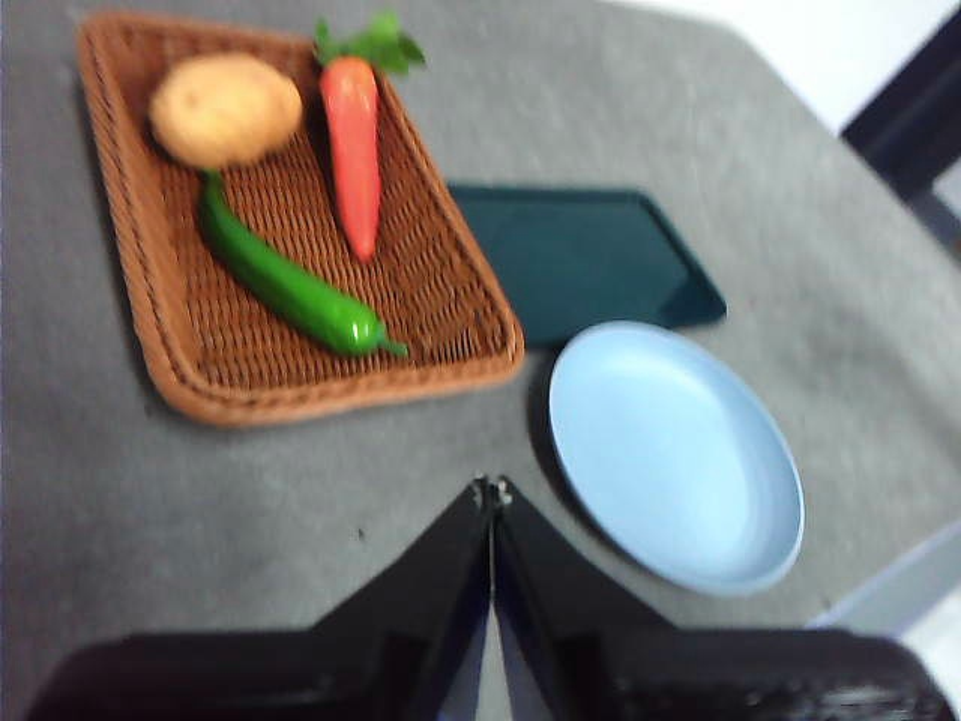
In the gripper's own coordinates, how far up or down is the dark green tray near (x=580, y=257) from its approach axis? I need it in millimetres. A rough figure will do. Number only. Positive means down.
43

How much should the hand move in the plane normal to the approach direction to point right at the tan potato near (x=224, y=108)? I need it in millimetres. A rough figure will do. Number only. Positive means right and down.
-156, -70

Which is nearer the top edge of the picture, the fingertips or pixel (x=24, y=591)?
The fingertips

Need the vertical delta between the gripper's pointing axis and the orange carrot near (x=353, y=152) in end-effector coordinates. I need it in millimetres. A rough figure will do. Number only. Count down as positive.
-43

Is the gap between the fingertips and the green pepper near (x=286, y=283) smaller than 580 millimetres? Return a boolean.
True

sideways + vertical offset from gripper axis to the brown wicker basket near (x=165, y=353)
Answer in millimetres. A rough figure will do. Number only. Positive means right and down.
-136, 26

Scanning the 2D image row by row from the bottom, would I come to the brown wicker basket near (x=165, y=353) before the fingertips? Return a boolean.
False

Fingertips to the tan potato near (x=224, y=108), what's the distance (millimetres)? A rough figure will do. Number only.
355

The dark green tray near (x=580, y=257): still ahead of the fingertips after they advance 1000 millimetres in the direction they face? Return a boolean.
False

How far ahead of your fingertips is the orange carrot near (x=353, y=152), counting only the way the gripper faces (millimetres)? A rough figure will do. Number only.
353

